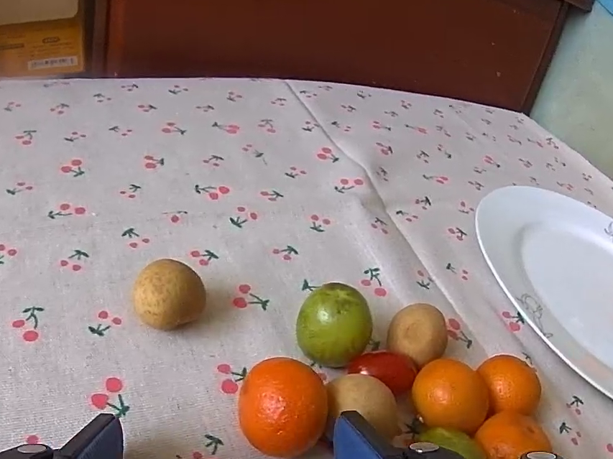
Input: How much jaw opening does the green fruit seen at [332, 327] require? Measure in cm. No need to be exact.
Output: About 3 cm.
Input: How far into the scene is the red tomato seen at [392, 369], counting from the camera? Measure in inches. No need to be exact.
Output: About 7 in.
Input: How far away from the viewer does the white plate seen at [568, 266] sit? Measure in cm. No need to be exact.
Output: About 28 cm.
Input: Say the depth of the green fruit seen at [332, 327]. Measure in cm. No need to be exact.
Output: About 19 cm.
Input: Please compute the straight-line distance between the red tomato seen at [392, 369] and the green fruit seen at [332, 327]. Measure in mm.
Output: About 27 mm.
